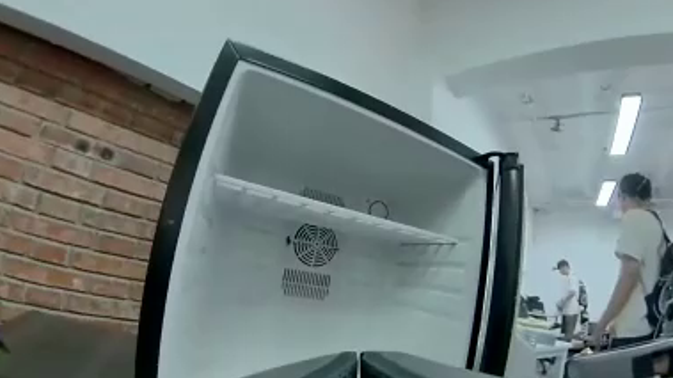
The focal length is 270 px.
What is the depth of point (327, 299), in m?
0.478
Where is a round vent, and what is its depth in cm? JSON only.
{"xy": [313, 245], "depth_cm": 46.4}
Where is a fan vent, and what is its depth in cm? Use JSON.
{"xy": [299, 283], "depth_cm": 45.7}
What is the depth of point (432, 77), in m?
1.256
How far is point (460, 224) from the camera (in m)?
0.409
